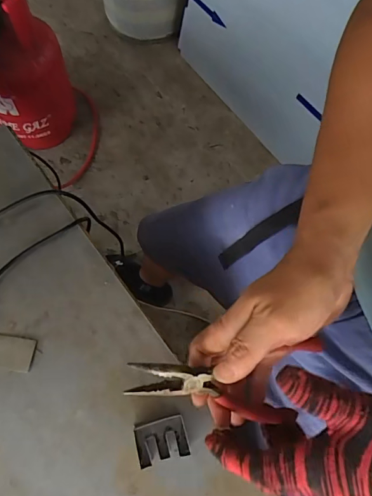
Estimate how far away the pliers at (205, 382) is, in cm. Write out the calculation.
Edge pixels: (127, 364), (319, 339)
Physical span across the line of sight ≈ 15.7 cm
Span in the image = sqrt((319 - 127)^2 + (364 - 339)^2) = 194 px
Focal length ≈ 380 px
Distance = focal length * physical span / span in the image = 380 * 15.7 / 194 = 30.8 cm
